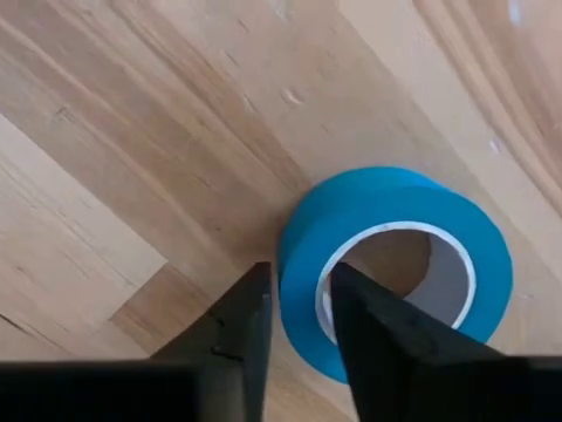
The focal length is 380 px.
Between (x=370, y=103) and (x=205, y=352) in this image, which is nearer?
(x=205, y=352)

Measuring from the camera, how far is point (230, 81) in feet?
0.341

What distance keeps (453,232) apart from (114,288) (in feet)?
0.331

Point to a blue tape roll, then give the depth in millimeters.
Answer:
(402,264), 119 millimeters

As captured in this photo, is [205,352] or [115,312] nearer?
[205,352]

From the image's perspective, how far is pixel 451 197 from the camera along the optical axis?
0.315ft

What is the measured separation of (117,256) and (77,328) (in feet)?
0.099

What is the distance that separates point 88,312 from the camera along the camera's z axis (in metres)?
0.120

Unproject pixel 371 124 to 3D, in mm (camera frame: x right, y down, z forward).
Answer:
(25, -24, 108)

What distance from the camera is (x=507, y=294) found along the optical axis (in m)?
0.106

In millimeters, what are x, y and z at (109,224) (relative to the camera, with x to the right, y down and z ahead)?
(-52, 4, 113)

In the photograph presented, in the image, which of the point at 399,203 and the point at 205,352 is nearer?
the point at 205,352

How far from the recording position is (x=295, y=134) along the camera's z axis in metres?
0.108

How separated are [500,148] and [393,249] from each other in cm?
4.2

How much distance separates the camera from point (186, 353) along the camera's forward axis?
59mm

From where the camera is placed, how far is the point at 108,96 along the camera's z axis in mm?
104

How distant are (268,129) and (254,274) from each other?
1.60 inches

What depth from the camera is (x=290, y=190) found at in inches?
4.42
